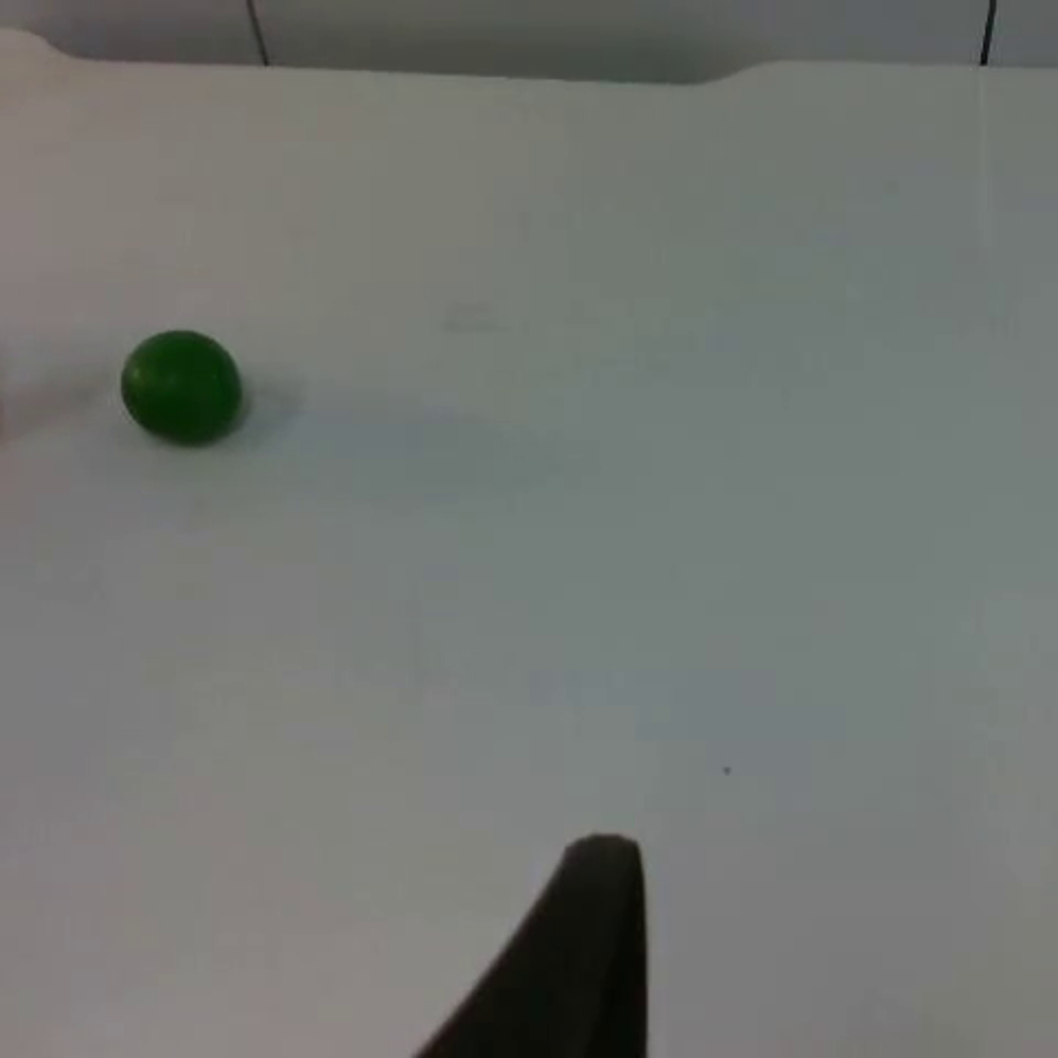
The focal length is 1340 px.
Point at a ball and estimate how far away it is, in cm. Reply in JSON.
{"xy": [184, 395], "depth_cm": 52.9}
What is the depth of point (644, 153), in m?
0.69
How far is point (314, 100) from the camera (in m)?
0.72
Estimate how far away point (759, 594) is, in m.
0.50
